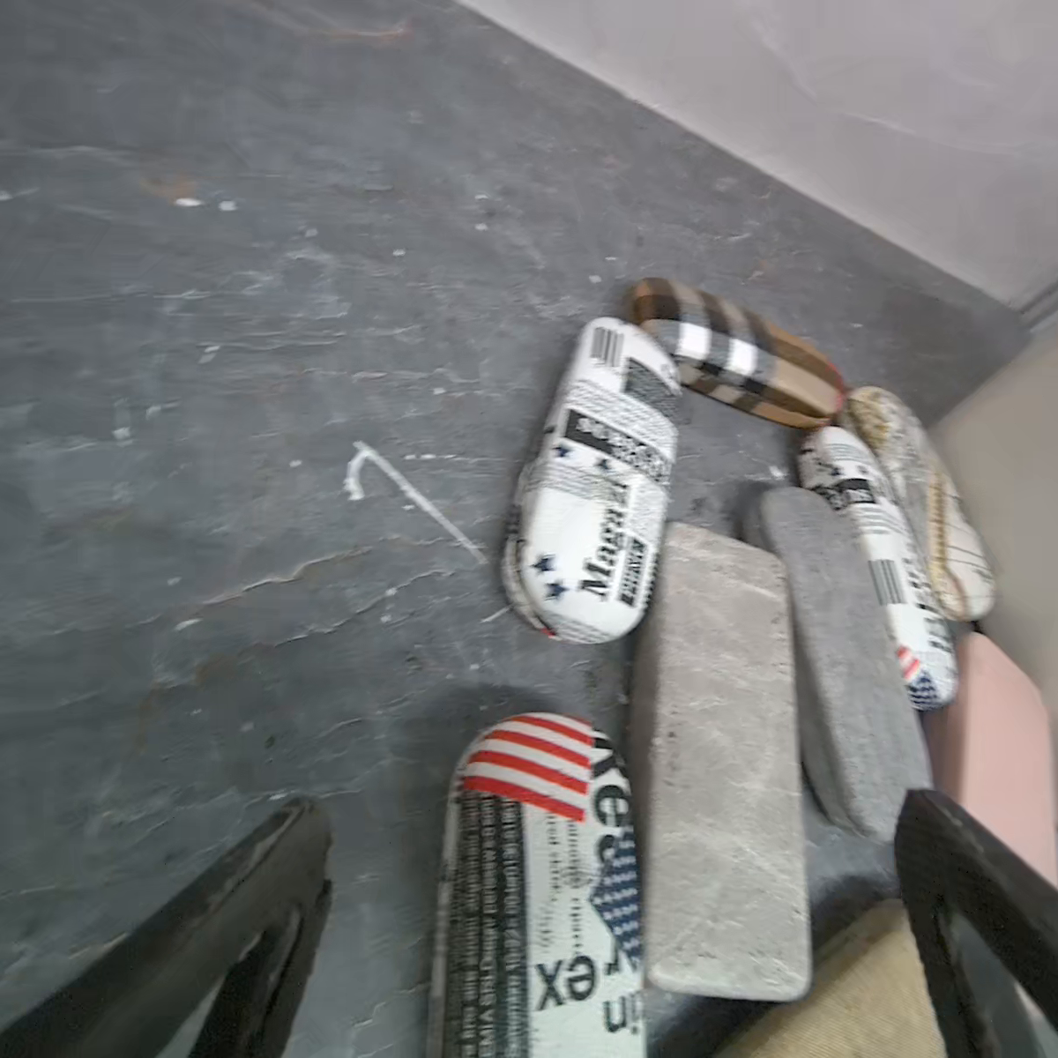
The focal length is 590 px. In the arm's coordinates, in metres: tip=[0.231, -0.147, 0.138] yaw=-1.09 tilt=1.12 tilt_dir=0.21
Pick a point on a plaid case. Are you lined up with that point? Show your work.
Plaid case: pixel (745, 361)
Where the gripper would land if lowered straight down: (446, 878)
Gap right in the image ≈ 0.131 m
Gap up in the image ≈ 0.243 m
Image right, in the arm's axes = (cos(yaw), sin(yaw)) = (cos(-1.09), sin(-1.09)) = (0.462, -0.887)
Image up, in the arm's axes = (-sin(yaw), cos(yaw)) = (0.887, 0.462)
Move = gap right * image right + gap up * image up = 0.131 * (0.462, -0.887) + 0.243 * (0.887, 0.462) = (0.276, -0.004) m
Target = tip + move = (0.231, -0.147) + (0.276, -0.004) = (0.507, -0.151) m
Distance to move = sqrt(0.276^2 + (-0.004)^2) = 0.276 m
Lined up (within 0.02 m)? 0.276 >= 0.02, so no
